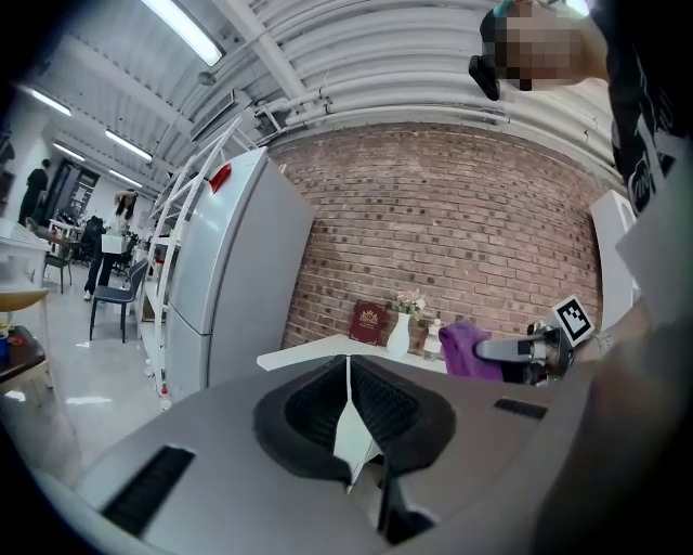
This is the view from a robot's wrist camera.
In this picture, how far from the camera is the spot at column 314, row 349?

23in, roughly.

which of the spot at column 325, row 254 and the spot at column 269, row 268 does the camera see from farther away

The spot at column 325, row 254 is further away.

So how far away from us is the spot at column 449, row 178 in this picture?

35in from the camera.

